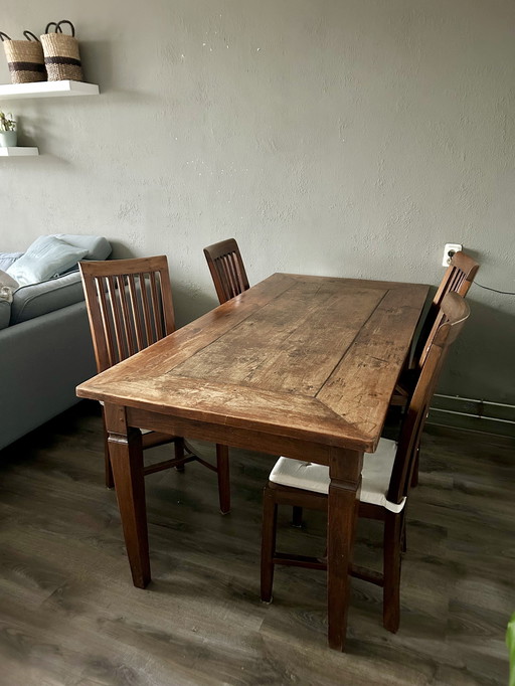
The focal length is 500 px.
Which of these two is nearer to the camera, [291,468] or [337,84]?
[291,468]

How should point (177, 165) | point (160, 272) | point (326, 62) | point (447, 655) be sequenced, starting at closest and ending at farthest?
point (447, 655) → point (160, 272) → point (326, 62) → point (177, 165)

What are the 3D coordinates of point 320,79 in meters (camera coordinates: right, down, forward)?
(0.31, -1.29, 2.47)

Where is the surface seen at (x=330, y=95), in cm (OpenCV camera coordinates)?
(36, -121, 247)

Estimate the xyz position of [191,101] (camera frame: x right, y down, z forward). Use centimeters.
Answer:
(-36, -131, 273)

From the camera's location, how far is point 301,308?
211 centimetres

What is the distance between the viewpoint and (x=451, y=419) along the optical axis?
8.81ft

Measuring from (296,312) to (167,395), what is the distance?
2.85 feet

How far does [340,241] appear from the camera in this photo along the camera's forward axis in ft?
8.75

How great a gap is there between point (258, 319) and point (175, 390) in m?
0.68

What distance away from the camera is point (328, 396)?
1318mm

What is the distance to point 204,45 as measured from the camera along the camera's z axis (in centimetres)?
261

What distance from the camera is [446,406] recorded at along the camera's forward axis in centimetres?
269

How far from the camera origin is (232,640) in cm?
148

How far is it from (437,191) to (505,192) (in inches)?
11.8

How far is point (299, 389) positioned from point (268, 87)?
1.87 metres

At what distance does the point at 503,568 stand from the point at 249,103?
7.81 feet

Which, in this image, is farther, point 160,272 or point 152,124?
point 152,124

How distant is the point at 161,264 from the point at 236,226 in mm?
902

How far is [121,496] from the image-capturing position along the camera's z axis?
5.00 feet

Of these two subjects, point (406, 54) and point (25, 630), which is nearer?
point (25, 630)

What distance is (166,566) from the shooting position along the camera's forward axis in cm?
175

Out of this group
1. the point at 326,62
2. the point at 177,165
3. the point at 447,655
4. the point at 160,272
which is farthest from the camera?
the point at 177,165
